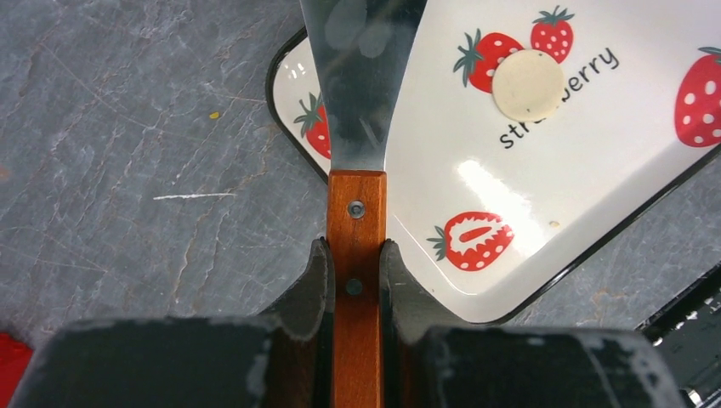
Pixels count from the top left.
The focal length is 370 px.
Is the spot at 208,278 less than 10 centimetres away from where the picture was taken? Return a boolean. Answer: false
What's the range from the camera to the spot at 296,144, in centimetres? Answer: About 27.6 centimetres from the camera.
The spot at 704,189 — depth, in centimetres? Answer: The depth is 28.2 centimetres.
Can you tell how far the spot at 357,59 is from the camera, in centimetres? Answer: 11.9 centimetres from the camera.
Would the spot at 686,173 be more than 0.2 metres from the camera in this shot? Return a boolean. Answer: true
